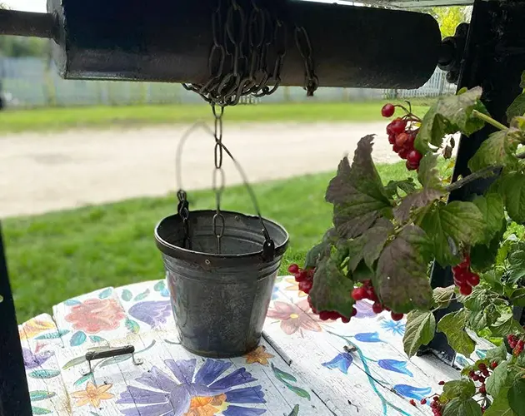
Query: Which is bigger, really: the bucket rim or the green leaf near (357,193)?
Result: bucket rim
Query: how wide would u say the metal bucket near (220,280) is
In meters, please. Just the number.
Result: 0.27
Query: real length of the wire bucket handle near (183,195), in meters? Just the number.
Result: 0.28
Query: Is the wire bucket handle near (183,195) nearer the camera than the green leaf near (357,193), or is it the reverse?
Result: green leaf
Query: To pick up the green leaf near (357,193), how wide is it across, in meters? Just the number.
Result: 0.07
